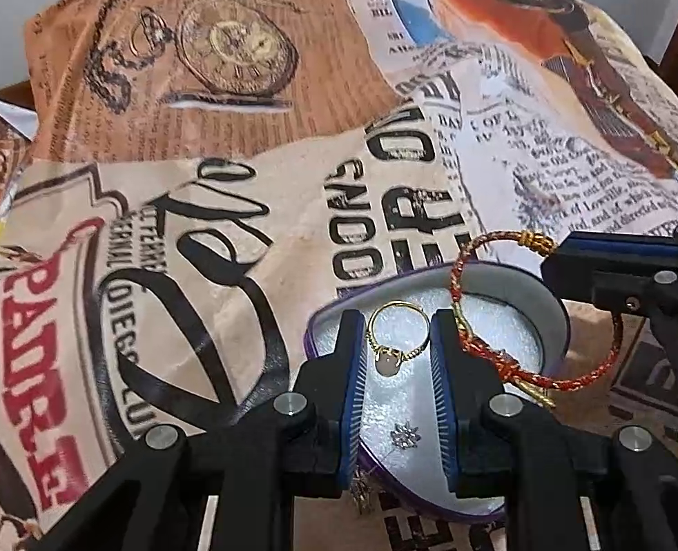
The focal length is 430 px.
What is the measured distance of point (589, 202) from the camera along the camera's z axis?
214 millimetres

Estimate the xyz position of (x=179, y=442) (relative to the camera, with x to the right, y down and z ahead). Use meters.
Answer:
(-0.031, 0.032, 0.073)

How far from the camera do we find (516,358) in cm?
15.0

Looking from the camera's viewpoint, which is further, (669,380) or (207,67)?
(207,67)

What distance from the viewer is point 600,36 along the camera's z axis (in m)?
0.424

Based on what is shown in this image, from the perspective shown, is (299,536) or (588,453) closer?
(588,453)

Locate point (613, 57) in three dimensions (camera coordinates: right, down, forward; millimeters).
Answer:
(347, -273, 405)

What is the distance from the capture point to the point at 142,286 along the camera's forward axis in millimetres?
177

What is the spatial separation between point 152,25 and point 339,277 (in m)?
0.321

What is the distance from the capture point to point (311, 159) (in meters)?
0.287

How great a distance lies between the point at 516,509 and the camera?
56 millimetres

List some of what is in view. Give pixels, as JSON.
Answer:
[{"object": "gold ring", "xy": [395, 332]}, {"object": "open jewelry box", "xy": [545, 300]}]

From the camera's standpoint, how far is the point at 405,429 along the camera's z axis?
0.458ft

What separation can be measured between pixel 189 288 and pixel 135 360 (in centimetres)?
4.3

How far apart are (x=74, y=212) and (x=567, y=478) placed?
356mm

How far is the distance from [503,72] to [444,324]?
278mm

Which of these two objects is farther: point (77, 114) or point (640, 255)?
point (77, 114)

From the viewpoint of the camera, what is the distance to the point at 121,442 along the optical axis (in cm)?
14.4
